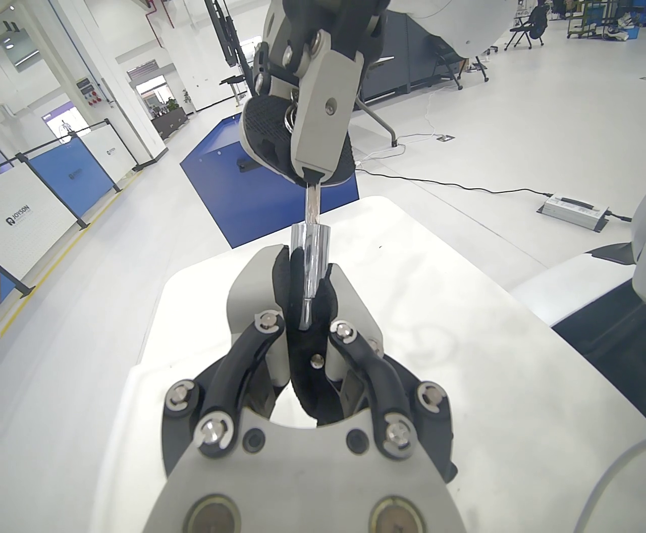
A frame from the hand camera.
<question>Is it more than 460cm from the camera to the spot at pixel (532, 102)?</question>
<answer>no</answer>
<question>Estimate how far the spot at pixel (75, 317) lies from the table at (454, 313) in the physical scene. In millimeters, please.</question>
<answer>2466</answer>
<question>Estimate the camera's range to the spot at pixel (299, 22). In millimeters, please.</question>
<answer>89</answer>
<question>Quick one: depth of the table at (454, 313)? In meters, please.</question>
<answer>0.328</answer>
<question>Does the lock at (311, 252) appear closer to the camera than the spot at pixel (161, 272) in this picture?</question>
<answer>yes</answer>
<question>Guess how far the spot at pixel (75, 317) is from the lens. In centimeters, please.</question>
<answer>175.0</answer>
